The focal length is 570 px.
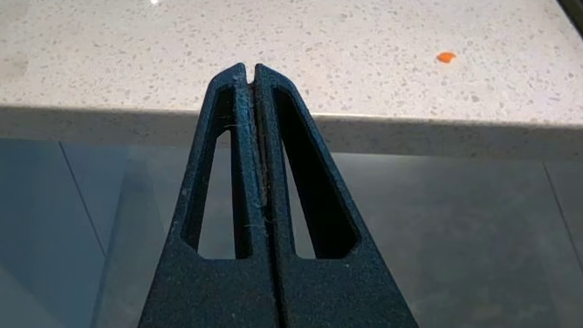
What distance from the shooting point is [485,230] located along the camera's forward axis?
125.5 cm

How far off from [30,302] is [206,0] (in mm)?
481

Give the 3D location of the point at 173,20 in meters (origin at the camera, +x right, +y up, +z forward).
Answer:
(-0.088, 0.106, 0.407)

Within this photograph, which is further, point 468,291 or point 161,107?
point 468,291

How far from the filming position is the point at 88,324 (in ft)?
3.09

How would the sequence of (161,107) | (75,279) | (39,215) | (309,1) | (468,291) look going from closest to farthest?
(161,107) → (309,1) → (39,215) → (75,279) → (468,291)

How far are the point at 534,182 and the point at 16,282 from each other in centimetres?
109.4

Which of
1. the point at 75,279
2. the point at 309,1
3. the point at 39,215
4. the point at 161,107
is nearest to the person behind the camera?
the point at 161,107

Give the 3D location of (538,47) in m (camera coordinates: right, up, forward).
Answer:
(0.166, 0.081, 0.415)

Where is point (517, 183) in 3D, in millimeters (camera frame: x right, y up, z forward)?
(480, -39, 1332)

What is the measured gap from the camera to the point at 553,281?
1204 millimetres

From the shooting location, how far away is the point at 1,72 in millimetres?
362

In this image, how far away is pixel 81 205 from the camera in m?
0.87

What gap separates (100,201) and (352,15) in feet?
2.31

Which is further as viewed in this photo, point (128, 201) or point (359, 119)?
point (128, 201)

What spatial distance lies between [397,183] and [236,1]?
93.5 centimetres

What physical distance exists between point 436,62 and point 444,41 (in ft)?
0.08

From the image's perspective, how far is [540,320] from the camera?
1.16 meters

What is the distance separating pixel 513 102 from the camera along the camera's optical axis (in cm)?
38.1

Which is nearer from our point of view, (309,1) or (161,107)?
(161,107)

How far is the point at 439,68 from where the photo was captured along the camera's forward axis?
395 millimetres

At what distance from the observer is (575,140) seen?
1.242ft

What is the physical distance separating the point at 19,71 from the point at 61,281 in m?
0.52
